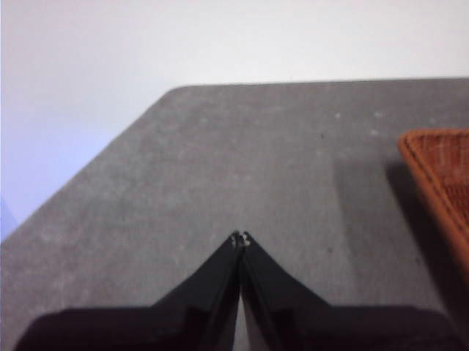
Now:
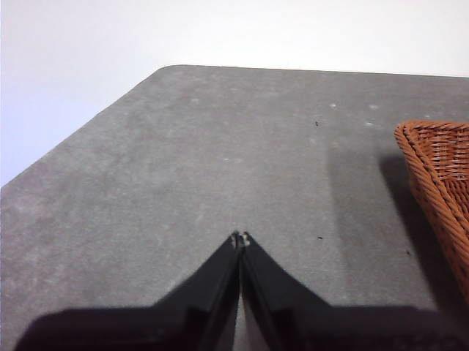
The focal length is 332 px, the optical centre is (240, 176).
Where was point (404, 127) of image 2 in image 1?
[406, 137]
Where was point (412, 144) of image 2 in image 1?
[414, 154]
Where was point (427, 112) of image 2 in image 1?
[432, 117]
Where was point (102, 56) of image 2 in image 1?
[113, 84]
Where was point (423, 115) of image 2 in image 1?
[428, 120]
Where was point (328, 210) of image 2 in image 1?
[337, 222]
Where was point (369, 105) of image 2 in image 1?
[374, 113]
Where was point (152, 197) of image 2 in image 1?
[167, 219]
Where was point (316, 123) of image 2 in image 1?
[322, 136]
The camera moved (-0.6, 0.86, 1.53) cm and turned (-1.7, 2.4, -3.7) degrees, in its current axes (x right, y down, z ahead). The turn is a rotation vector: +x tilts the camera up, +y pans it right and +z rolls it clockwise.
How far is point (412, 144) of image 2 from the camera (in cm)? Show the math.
Same point in image 1: (414, 154)
Lens distortion: small
Without the rotation = (414, 154) rotated by (1.7, -2.4, 3.7) degrees = (398, 155)
Parallax in x = 398 - 412 = -14 px
Pixels from centre = 398 - 240 = 158 px
Depth = (focal length · move right - pixels from centre · move ahead) / parallax = (332 · (-0.6) - 158 · 1.53) / (-14) = (-199.2 - 241.74) / (-14) = -440.94 / (-14) = 31.5 cm
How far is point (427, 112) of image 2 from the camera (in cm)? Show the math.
Same point in image 1: (432, 117)
Lens distortion: small
Without the rotation = (432, 117) rotated by (1.7, -2.4, 3.7) degrees = (418, 120)
Parallax in x = 418 - 427 = -9 px, too small to triangulate
Depth by eye ≈ 53.7 cm
